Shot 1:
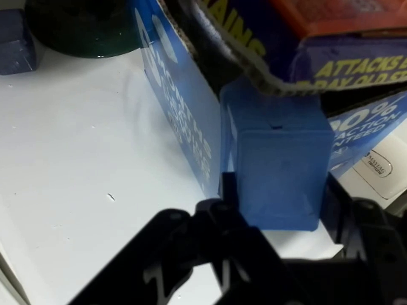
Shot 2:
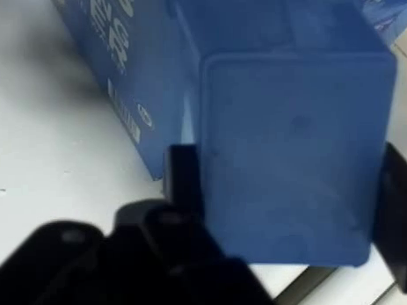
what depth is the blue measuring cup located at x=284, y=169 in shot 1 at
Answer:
That's 0.144 meters.
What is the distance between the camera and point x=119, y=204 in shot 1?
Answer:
Approximately 0.407 meters.
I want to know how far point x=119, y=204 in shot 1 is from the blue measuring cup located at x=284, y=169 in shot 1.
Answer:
~0.306 meters
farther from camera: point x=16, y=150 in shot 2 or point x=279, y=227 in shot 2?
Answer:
Looks like point x=16, y=150 in shot 2.
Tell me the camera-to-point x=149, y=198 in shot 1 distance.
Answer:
Somewhere near 0.412 meters.
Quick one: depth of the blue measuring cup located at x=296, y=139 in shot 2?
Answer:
I'd estimate 0.149 meters.
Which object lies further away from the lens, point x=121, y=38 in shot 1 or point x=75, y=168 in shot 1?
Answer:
I think point x=121, y=38 in shot 1.
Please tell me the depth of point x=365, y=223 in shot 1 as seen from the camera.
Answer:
Somewhere near 0.105 meters.
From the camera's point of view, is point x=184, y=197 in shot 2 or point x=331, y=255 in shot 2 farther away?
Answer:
Probably point x=331, y=255 in shot 2.
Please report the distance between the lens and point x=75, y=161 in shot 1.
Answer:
Roughly 0.431 meters from the viewpoint.
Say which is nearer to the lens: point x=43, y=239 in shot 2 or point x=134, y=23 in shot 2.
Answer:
The closer one is point x=43, y=239 in shot 2.
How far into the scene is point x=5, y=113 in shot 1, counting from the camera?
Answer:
Its depth is about 0.459 meters.
